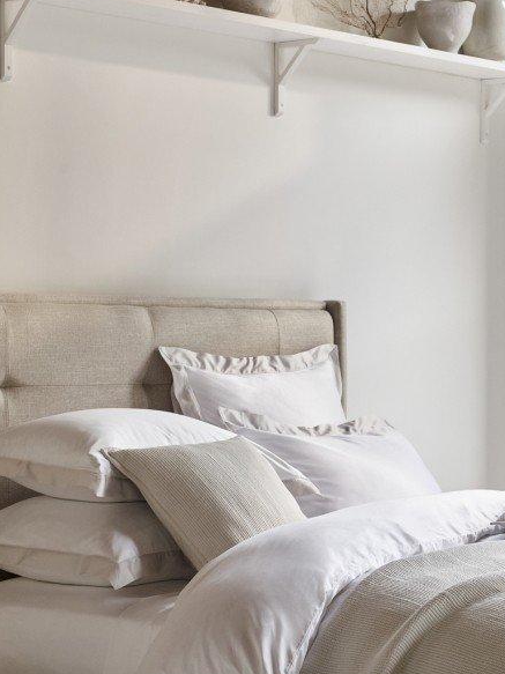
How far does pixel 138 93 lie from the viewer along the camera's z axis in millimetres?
3828

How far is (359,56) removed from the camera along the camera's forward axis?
4.41 metres

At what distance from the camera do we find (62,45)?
3.65 meters

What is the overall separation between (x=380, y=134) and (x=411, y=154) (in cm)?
16

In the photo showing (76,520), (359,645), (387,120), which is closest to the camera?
(359,645)

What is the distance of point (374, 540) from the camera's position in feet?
8.84

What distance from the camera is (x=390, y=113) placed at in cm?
458

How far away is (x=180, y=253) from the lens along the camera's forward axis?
3924mm

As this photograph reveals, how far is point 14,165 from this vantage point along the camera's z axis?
354 cm

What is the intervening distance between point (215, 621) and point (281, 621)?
0.11 metres

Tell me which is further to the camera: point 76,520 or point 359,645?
point 76,520

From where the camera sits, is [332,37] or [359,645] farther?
[332,37]

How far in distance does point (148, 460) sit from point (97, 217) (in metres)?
0.90

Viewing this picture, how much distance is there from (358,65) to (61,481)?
1.92 meters

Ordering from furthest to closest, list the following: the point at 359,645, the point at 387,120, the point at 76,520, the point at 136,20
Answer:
the point at 387,120 > the point at 136,20 > the point at 76,520 > the point at 359,645

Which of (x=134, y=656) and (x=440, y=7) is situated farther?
(x=440, y=7)

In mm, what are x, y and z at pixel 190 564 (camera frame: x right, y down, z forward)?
(-130, 473, 3079)

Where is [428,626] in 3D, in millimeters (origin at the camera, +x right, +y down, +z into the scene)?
(286, 469, 2390)

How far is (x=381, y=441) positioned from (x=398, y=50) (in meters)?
1.21

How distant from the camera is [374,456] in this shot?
3658 mm

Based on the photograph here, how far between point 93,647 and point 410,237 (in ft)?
7.12

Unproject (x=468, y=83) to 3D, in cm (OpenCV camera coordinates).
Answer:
(70, -81, 487)

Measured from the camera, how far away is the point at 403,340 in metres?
4.65
